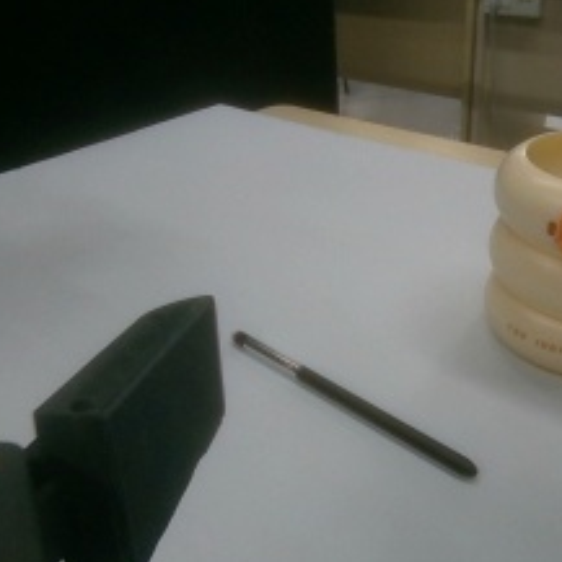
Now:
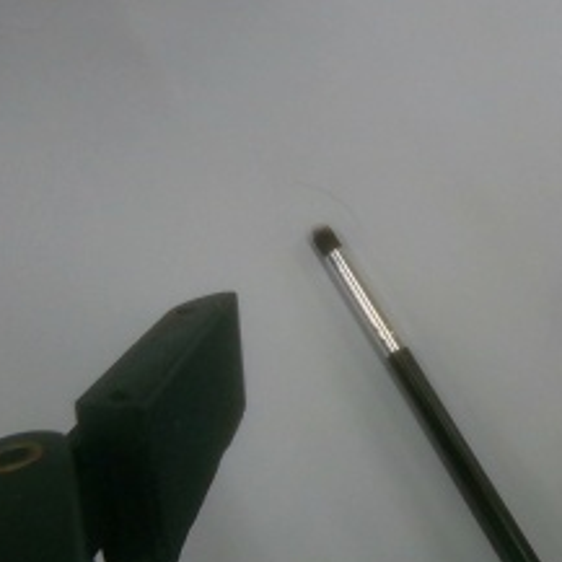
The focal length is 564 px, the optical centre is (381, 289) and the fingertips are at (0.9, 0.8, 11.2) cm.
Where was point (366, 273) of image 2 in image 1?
[270, 347]
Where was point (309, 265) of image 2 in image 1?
[234, 354]
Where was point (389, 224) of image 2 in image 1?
[277, 323]
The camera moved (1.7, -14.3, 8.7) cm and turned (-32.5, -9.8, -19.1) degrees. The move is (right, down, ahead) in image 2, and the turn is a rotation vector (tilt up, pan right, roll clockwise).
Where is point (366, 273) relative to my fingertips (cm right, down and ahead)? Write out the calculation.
Match in image 1: (270, 347)
Lens distortion: small
Corrected for the turn = (270, 347) rotated by (32.5, 9.8, 19.1) degrees = (405, -15)
Parallax in y = -15 − 273 = -288 px
Pixels from centre = -15 − 289 = -304 px
Depth = (focal length × move down − pixels from centre × move ahead) ÷ parallax = (564 × (-14.3) − (-304) × 8.7) ÷ (-288) = (-8065.2 − (-2644.8)) ÷ (-288) = -5420.4 ÷ (-288) = 18.8 cm
Right of the camera = (x − centre x) × depth ÷ focal length = (366 − 381) × 18.8 ÷ 564 = -0.5 cm
Down from the camera = (y − centre y) × depth ÷ focal length = (273 − 289) × 18.8 ÷ 564 = -0.5 cm
Offset = (right, down, depth) − fingertips = (-0.5, -0.5, 18.8) − (0.9, 0.8, 11.2) = (-1.4, -1.3, 7.6) cm
Would the fingertips close on that exact spot? no
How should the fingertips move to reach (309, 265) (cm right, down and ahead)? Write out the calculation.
Match in image 1: (234, 354)
Lens distortion: small
Corrected for the turn = (234, 354) rotated by (32.5, 9.8, 19.1) degrees = (366, -19)
Parallax in y = -19 − 265 = -284 px
Pixels from centre = -19 − 289 = -308 px
Depth = (focal length × move down − pixels from centre × move ahead) ÷ parallax = (564 × (-14.3) − (-308) × 8.7) ÷ (-284) = (-8065.2 − (-2679.6)) ÷ (-284) = -5385.6 ÷ (-284) = 19.0 cm
Right of the camera = (x − centre x) × depth ÷ focal length = (309 − 381) × 19.0 ÷ 564 = -2.4 cm
Down from the camera = (y − centre y) × depth ÷ focal length = (265 − 289) × 19.0 ÷ 564 = -0.8 cm
Offset = (right, down, depth) − fingertips = (-2.4, -0.8, 19.0) − (0.9, 0.8, 11.2) = (-3.3, -1.6, 7.8) cm
Would the fingertips close on that exact spot? no
